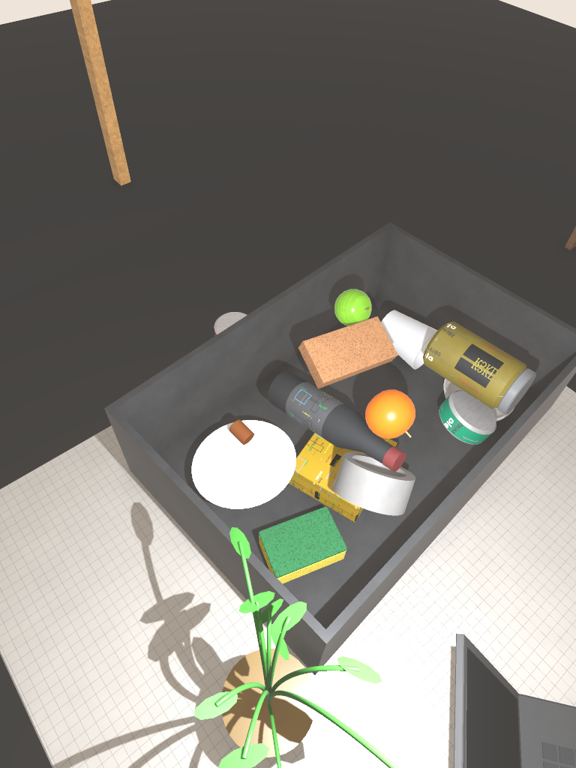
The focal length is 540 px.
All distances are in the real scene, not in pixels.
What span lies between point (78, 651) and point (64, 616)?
5.0 cm

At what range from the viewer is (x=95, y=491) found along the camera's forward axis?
824 millimetres

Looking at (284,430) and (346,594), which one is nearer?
(346,594)

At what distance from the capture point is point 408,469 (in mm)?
860

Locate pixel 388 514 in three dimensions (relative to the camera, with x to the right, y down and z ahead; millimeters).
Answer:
(128, 165, 687)

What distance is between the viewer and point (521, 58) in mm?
3882

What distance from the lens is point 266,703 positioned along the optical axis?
0.579 meters

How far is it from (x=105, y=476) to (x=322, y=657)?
43.0 cm

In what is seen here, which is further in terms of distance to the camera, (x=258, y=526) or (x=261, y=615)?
(x=258, y=526)

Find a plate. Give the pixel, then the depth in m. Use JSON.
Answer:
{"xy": [244, 466], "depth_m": 0.823}

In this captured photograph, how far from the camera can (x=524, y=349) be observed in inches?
35.74

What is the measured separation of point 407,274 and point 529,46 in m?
4.092

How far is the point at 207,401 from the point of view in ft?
2.861

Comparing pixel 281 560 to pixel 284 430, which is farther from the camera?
pixel 284 430

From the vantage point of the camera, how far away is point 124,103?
329.6 centimetres

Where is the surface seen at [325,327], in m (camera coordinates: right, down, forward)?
(0.072, -0.107, 1.024)

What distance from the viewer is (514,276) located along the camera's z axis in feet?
7.934

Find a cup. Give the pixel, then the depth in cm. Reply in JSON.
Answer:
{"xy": [408, 337], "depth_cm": 94.3}

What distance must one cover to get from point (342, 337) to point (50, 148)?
2.815 metres
